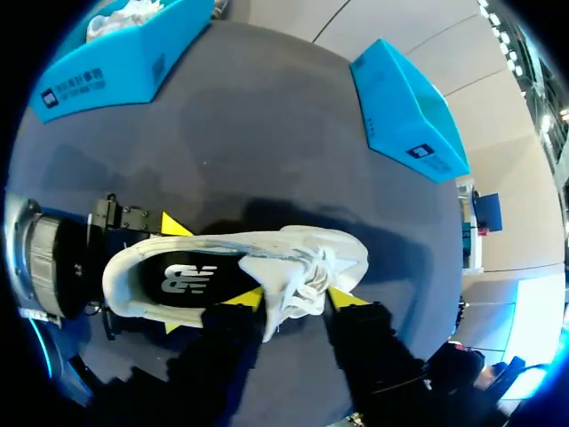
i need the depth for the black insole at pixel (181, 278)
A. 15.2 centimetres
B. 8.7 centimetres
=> A
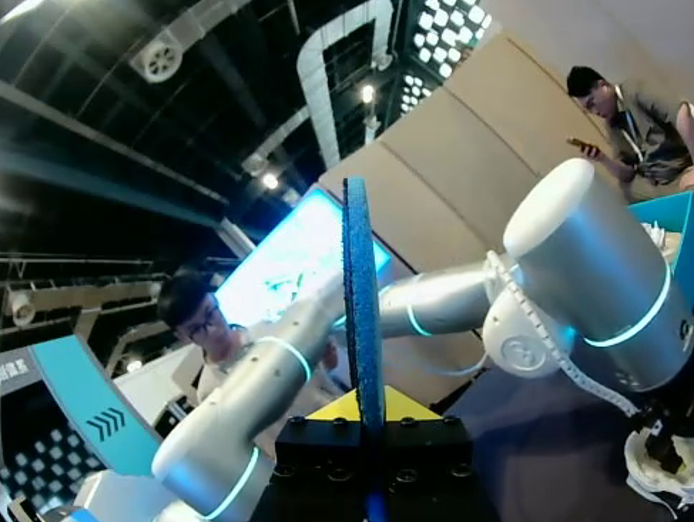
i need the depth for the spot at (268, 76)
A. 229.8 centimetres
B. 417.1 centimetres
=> B
